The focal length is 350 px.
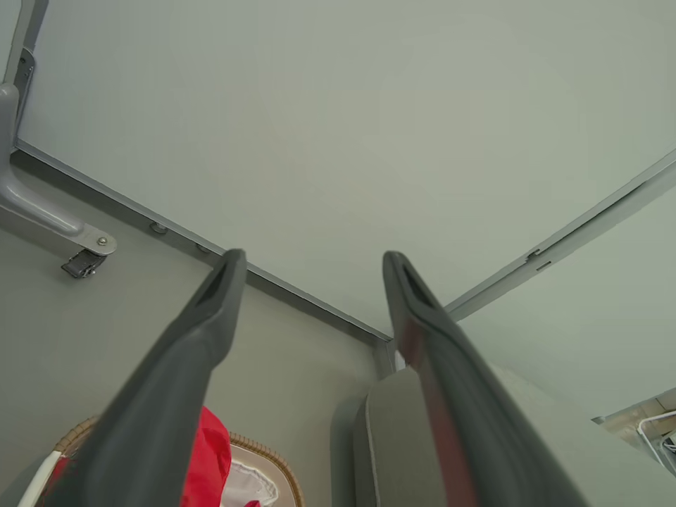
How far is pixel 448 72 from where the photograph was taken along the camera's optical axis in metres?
0.530

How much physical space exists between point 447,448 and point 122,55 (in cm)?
61.5

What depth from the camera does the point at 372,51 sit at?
0.499 metres

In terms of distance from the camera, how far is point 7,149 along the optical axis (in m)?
0.412

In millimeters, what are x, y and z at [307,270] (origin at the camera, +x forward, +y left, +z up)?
(775, 68, -37)

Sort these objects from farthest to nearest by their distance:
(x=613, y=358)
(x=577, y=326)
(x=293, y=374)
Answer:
(x=613, y=358), (x=577, y=326), (x=293, y=374)

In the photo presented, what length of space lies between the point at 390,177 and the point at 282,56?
0.916ft

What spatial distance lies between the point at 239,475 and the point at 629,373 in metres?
1.337

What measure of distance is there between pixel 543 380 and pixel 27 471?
132.4cm

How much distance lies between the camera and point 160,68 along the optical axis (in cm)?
47.7

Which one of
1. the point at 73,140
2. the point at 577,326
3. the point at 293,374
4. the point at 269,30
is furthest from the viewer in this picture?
the point at 577,326

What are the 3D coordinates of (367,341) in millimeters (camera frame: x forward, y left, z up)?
(1019, -86, -257)

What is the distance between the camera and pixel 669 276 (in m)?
0.892

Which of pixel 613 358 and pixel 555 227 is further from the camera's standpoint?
pixel 613 358

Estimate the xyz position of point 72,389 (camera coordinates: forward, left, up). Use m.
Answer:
(0.446, 0.374, -0.195)

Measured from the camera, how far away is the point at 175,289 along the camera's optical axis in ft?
2.197

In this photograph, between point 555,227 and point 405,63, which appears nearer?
point 405,63

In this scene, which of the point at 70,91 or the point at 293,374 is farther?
the point at 293,374

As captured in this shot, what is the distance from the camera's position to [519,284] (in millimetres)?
864

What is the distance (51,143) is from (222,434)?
1.828 feet

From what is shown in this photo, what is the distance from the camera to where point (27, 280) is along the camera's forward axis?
48.2 centimetres

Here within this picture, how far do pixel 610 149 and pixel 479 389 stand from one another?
77.6 cm

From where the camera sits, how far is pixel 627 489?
2.022ft
